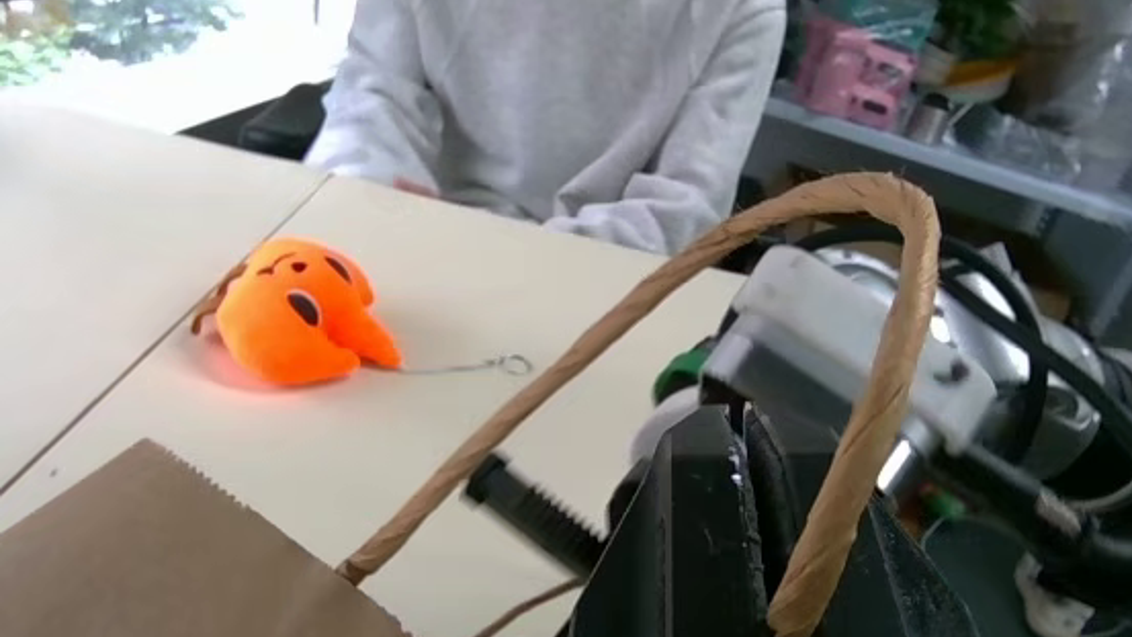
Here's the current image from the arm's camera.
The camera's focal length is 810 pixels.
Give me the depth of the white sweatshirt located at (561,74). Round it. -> Roughly 83 cm.
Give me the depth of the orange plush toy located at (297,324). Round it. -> Roughly 42 cm.
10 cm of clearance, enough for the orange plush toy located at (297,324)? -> Yes
